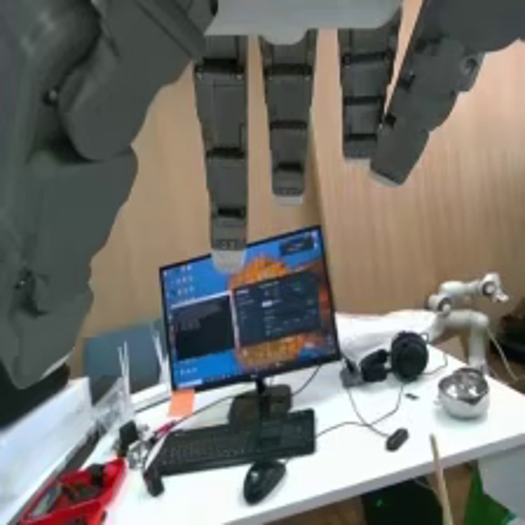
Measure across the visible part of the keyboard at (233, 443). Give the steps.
Real size ≈ 43.0 cm
Opposite edges: (156, 457), (316, 430)
Apparent size = √((316 - 156)² + (457 - 430)²) = 162 px
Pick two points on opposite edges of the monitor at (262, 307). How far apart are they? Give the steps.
Real size ≈ 52.7 cm
Opposite edges: (166, 326), (329, 295)
Apparent size = √((329 - 166)² + (326 - 295)²) = 166 px
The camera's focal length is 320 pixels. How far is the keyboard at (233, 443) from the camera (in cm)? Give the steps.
Distance from the camera = focal length · real size / apparent size = 320 · 43.0 / 162 = 84.9 cm
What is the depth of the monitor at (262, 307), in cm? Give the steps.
Distance from the camera = focal length · real size / apparent size = 320 · 52.7 / 166 = 101.6 cm
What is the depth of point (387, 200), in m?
2.529
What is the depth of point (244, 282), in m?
1.020
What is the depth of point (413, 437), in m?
0.723
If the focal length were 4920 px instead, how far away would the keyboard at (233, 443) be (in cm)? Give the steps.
Distance from the camera = focal length · real size / apparent size = 4920 · 43.0 / 162 = 1305.9 cm
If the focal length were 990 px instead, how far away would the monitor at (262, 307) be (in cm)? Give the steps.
Distance from the camera = focal length · real size / apparent size = 990 · 52.7 / 166 = 314.3 cm
